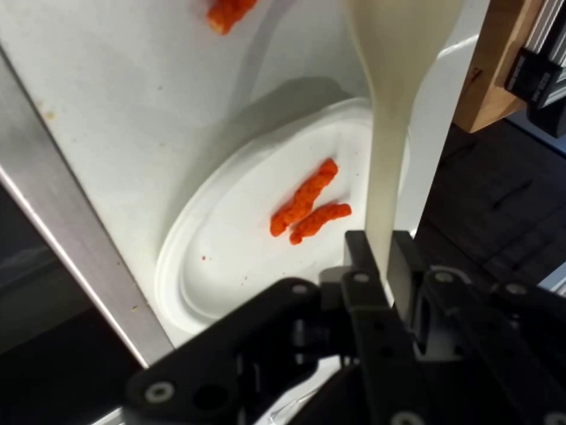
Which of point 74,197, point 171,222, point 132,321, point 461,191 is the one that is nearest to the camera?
point 74,197

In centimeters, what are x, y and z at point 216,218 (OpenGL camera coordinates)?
(-2.9, -0.3, -19.2)

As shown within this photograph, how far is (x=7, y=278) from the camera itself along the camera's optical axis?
1.261 ft

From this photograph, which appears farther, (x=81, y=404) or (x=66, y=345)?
(x=66, y=345)

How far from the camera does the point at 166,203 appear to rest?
0.171 metres

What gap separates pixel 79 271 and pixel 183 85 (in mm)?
82

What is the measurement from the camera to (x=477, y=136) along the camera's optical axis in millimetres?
1852

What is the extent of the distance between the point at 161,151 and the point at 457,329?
0.363ft

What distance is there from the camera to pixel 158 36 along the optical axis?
0.416 ft

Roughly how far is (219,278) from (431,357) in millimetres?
131

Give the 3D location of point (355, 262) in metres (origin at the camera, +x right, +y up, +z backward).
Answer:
(0.024, -0.017, -0.142)

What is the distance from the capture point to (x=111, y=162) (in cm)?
14.5

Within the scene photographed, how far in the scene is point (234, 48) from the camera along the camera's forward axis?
0.470ft

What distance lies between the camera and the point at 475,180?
1.697 m

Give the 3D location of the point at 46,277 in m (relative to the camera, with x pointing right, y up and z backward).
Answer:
(-0.215, -0.059, -0.402)

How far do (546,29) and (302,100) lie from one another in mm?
257

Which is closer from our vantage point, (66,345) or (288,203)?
(288,203)

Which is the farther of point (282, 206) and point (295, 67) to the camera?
point (282, 206)

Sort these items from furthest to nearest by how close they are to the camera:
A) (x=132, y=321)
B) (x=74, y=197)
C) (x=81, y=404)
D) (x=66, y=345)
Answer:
(x=66, y=345) → (x=81, y=404) → (x=132, y=321) → (x=74, y=197)

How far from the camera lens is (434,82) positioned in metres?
0.223

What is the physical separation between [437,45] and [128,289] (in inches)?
6.08

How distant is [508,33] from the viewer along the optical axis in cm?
32.6
